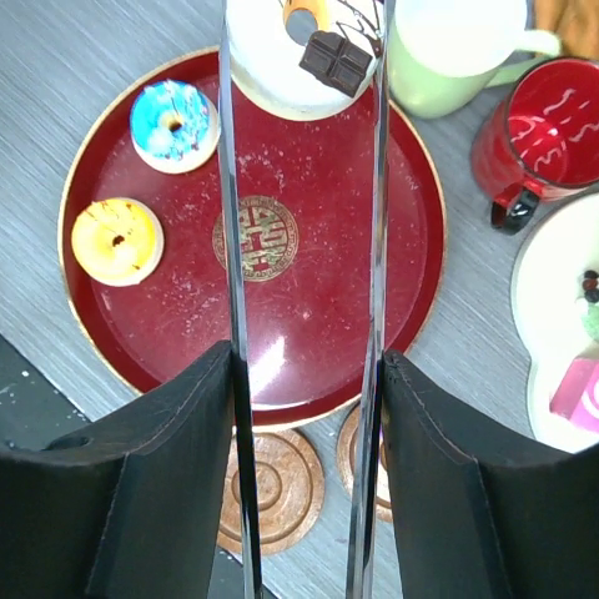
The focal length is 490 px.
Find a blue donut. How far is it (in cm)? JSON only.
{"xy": [169, 121], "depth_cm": 37.6}
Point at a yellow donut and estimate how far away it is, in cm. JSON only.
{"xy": [116, 237], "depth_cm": 37.5}
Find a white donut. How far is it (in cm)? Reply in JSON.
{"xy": [268, 74], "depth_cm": 19.9}
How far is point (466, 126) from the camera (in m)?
0.40
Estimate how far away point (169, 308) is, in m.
0.40
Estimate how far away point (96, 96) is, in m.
0.41
